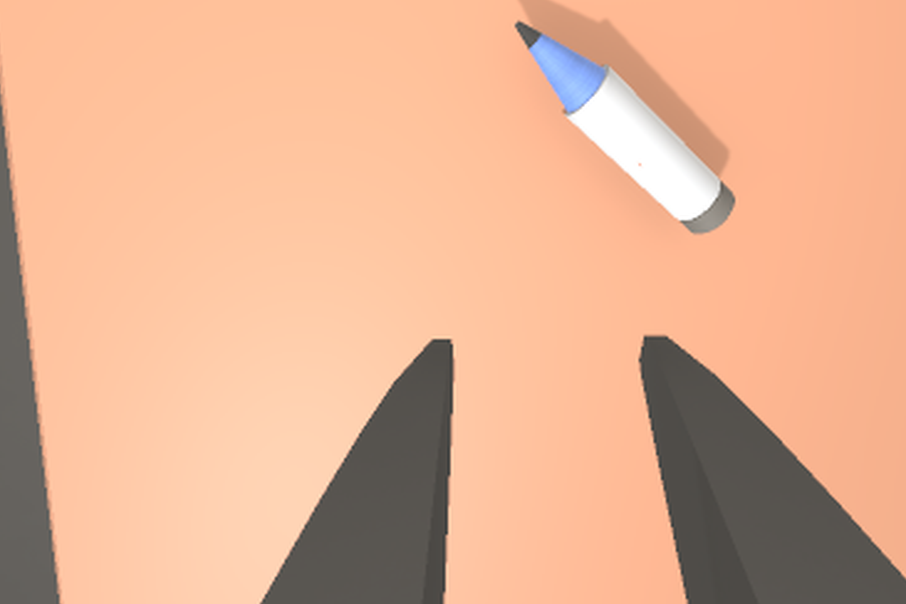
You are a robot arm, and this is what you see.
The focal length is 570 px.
how far the marker at [632, 134] from gripper fingers
Options: 9 cm | 18 cm
9 cm

how far the spot at pixel [189, 159] from gripper fingers
Options: 12 cm | 3 cm | 6 cm | 26 cm
12 cm

how far the spot at pixel [625, 3] from gripper fingers
Options: 12 cm | 6 cm | 26 cm | 55 cm
12 cm

